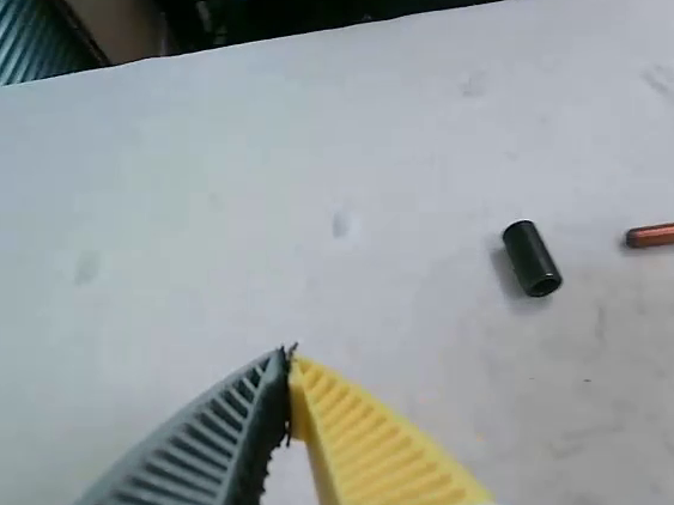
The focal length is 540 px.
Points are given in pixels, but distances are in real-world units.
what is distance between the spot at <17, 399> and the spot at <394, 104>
27.1 cm
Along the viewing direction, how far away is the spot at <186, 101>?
38.5 cm
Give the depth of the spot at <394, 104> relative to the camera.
35.1 cm
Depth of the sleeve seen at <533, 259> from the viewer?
25.5 cm
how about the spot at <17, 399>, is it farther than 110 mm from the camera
Yes
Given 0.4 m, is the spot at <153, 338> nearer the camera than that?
Yes
